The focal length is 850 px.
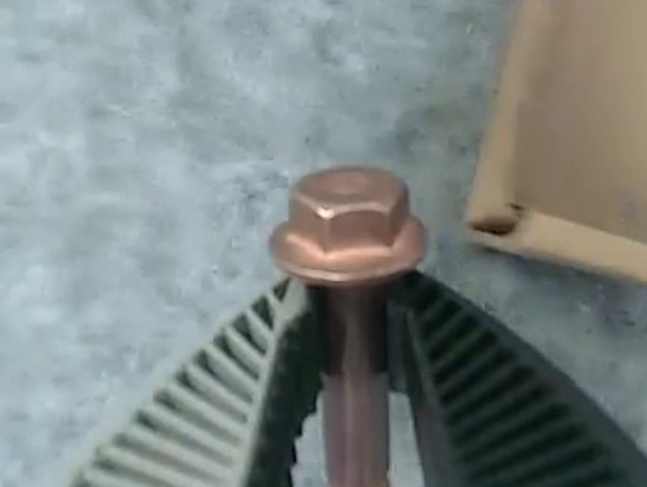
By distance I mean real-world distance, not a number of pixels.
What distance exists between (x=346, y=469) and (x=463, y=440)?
34 millimetres

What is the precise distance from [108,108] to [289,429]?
0.308ft

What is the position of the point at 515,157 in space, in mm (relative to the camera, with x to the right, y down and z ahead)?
(39, -17, 171)

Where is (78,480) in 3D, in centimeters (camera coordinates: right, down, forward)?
(-2.5, 2.4, 9.2)

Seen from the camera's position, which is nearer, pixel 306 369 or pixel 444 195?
pixel 306 369

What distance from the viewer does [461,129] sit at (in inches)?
6.81

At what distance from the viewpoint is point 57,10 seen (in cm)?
17.6

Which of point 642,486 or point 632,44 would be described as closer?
point 642,486

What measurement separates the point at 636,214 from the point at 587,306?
22 millimetres

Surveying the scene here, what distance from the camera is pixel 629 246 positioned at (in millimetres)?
129

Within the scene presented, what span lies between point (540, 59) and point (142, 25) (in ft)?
0.269

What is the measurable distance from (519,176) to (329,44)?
48 mm

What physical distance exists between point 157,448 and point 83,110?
0.315ft

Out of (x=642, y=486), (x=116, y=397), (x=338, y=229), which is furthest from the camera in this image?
(x=116, y=397)

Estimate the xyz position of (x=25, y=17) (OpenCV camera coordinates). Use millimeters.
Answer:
(-59, -45, 176)

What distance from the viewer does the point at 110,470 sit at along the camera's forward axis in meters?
0.094

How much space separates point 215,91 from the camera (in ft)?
0.572

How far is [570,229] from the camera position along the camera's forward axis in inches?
5.10

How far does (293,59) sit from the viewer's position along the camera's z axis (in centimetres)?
17.5

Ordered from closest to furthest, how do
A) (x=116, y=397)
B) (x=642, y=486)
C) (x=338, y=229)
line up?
(x=642, y=486)
(x=338, y=229)
(x=116, y=397)

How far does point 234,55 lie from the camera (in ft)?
0.574

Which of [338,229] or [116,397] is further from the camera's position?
[116,397]

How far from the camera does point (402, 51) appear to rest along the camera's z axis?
0.175 m
